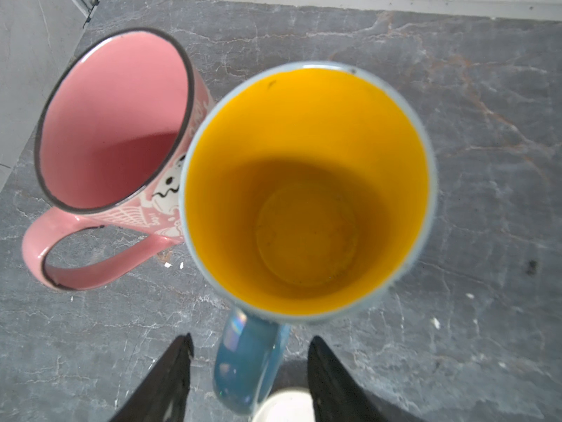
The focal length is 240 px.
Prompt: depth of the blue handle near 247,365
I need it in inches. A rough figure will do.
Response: 3 inches

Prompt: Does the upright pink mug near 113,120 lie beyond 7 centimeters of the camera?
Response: yes

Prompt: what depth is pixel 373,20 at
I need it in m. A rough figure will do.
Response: 0.23 meters

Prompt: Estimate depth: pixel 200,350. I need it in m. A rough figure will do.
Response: 0.18 meters

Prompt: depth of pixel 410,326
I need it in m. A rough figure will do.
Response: 0.17 meters

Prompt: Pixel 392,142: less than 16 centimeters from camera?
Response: yes

